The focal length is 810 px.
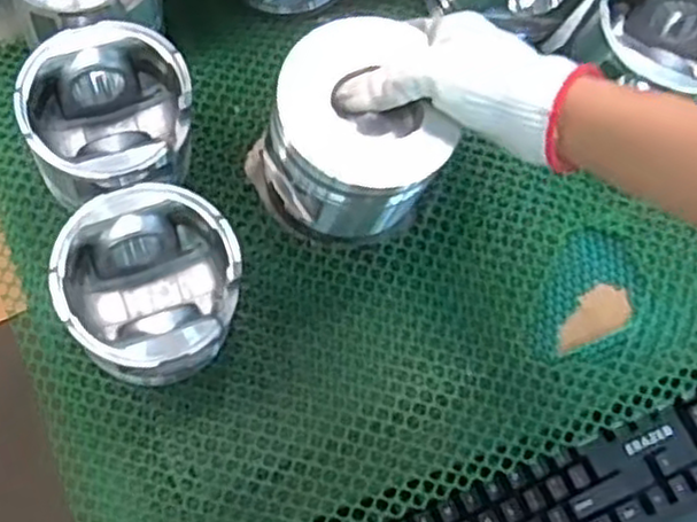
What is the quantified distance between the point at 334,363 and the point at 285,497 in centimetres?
9.4

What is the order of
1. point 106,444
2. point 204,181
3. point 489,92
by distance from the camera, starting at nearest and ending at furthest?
point 489,92
point 106,444
point 204,181

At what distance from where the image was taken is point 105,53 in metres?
0.514

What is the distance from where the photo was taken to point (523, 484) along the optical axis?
653mm

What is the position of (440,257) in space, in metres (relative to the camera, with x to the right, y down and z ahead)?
(0.059, -0.003, 0.600)

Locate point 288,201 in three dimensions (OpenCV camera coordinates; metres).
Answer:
(-0.043, -0.041, 0.554)

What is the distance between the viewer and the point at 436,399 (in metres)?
0.572

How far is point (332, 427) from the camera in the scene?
553 millimetres

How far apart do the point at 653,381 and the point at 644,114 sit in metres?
0.254

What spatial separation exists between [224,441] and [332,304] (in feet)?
0.394

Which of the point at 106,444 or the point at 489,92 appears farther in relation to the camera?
the point at 106,444

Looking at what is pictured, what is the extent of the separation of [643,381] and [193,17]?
42.6cm

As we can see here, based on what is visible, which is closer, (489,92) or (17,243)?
(489,92)

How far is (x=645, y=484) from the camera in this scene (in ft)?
2.241

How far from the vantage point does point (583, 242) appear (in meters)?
0.631

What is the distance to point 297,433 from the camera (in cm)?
54.7

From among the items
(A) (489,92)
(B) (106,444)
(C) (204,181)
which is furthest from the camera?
(C) (204,181)

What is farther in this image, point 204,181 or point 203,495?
point 204,181

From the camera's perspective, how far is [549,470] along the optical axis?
0.660 metres

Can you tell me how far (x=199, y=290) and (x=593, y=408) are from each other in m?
0.280

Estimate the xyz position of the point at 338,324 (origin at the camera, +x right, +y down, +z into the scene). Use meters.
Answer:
(-0.011, 0.043, 0.577)

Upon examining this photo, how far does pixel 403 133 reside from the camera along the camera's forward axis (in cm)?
51.4

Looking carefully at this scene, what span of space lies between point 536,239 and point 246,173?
21.1 centimetres
